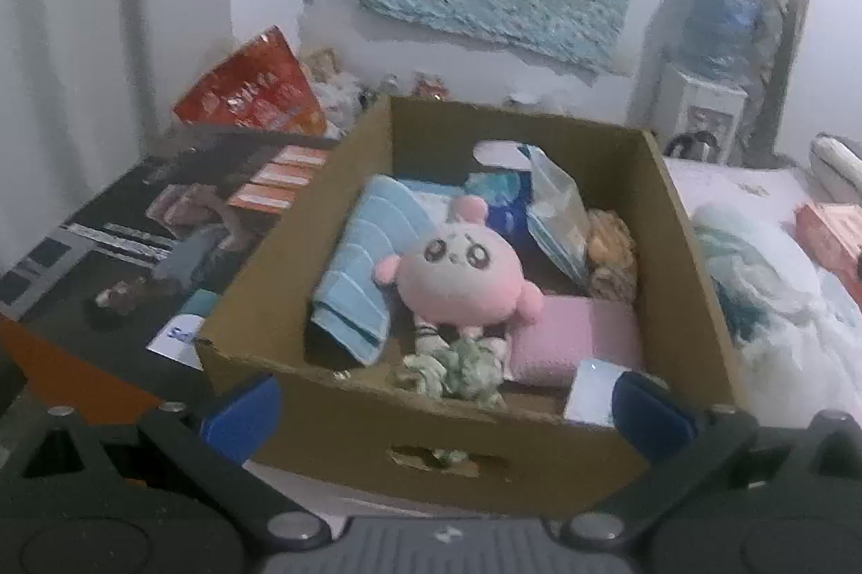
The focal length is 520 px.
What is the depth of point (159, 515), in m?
0.056
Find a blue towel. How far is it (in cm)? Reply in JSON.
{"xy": [386, 224], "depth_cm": 42.1}
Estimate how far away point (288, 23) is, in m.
1.609
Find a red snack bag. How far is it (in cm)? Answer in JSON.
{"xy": [260, 87], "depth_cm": 135.8}
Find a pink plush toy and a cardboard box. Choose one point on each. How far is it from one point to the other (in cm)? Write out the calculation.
Pink plush toy: pixel (462, 276), depth ≈ 37.2 cm
Cardboard box: pixel (347, 428), depth ≈ 24.7 cm
Difference across the image ≈ 9.6 cm
Depth difference = 37.2 - 24.7 = 12.5 cm
Total distance = √(difference across the image² + depth difference²) = √(9.6² + 12.5²) = 15.8 cm
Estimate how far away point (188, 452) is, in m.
0.076
